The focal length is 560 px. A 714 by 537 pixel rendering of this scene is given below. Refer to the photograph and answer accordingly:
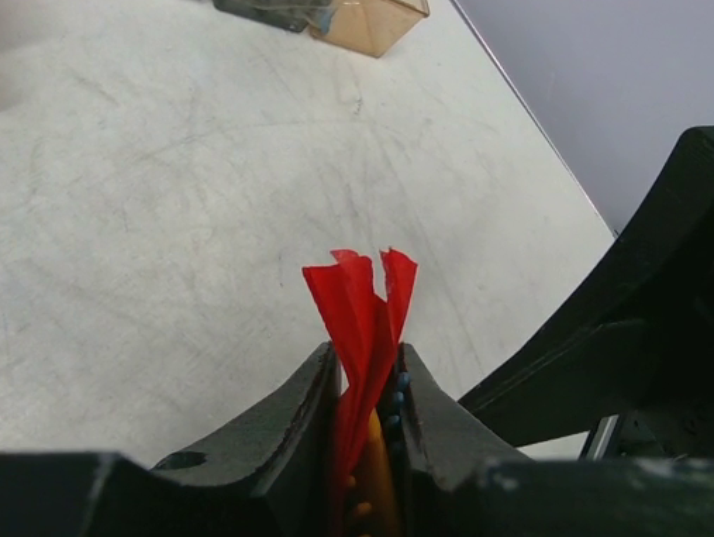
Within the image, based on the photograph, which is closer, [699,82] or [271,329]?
[271,329]

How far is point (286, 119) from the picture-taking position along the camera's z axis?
1.374ft

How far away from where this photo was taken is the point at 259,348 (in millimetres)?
346

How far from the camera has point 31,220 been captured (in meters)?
0.299

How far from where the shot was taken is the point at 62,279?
29.8cm

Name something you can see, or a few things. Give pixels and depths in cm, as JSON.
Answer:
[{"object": "paper napkin", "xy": [359, 305], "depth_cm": 10.4}]

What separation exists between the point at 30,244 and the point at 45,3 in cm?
15.5

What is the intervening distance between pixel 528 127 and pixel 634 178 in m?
0.158

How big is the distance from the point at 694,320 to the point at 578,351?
1.32 inches

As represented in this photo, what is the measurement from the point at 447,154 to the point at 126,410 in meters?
0.349

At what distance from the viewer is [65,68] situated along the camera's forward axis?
0.337 metres

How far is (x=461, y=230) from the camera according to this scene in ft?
1.603

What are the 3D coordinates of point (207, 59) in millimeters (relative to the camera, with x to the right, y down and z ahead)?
(-104, -145, 396)

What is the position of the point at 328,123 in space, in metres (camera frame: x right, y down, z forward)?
(-0.022, -0.114, 0.441)

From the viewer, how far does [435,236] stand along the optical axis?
0.467 meters

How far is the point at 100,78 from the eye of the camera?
34.8cm

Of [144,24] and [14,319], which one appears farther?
[144,24]

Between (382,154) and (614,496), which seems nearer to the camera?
(614,496)
